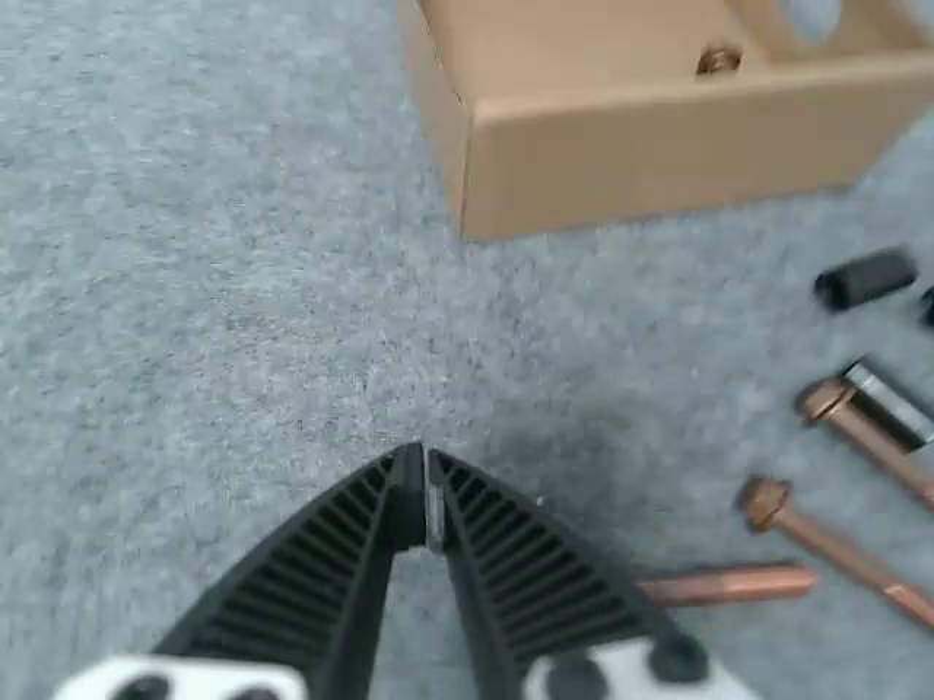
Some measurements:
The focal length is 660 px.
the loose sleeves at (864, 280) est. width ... 0.7 inches
